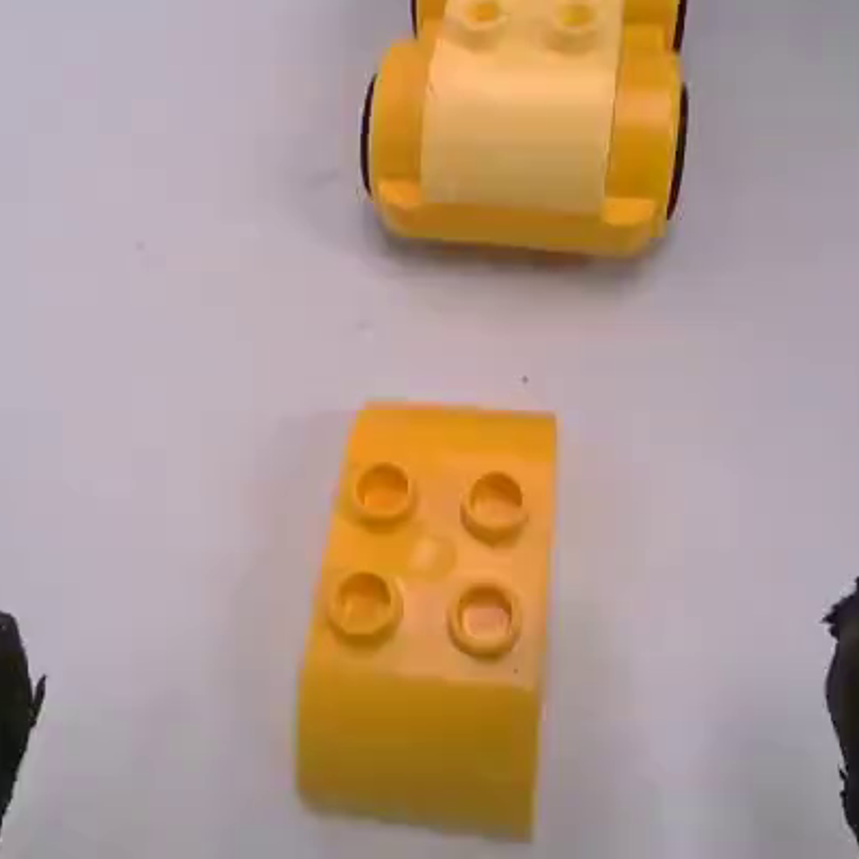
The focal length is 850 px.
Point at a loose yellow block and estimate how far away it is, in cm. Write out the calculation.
Pixel: (419, 732)
Endpoints: (310, 608), (547, 628)
Size in pixels = √((547 - 310)² + (628 - 608)²) = 238 px
Real size ≈ 3.2 cm
Depth = focal length · real size / size in pixels = 850 · 3.2 / 238 = 11.4 cm
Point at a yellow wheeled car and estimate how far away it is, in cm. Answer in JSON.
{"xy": [516, 126], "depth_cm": 14.2}
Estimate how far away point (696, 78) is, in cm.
19.4
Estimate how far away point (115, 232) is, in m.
0.184
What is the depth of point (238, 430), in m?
0.155
